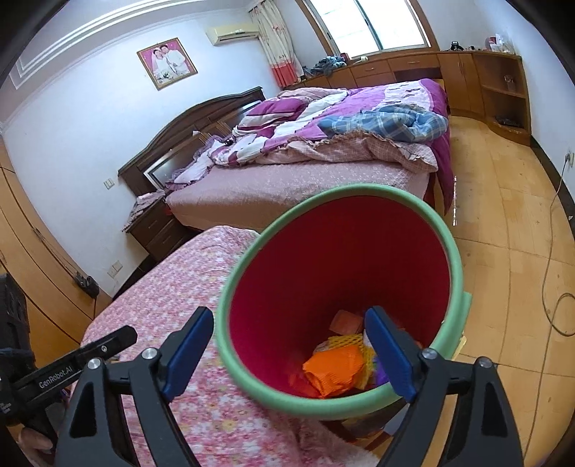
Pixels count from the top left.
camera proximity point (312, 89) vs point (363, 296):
Point (363, 296)
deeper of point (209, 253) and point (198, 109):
Point (198, 109)
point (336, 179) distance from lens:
0.58 m
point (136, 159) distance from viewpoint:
1.63 m
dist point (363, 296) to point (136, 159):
2.26 m
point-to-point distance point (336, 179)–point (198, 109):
2.26 m
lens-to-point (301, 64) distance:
2.51 m
